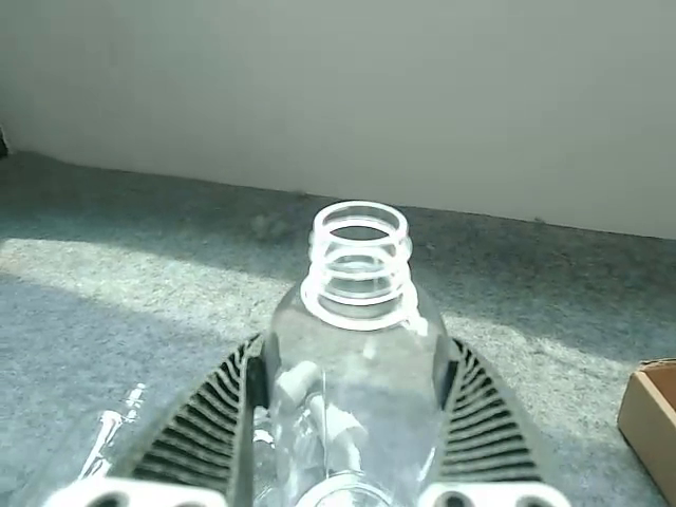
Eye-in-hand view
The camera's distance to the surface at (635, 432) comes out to 244 millimetres.
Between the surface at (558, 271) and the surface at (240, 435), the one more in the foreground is the surface at (240, 435).
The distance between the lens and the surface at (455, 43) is 396 millimetres.
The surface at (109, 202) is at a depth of 532 millimetres.
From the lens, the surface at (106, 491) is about 69 millimetres away.
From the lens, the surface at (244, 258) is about 421 millimetres away.
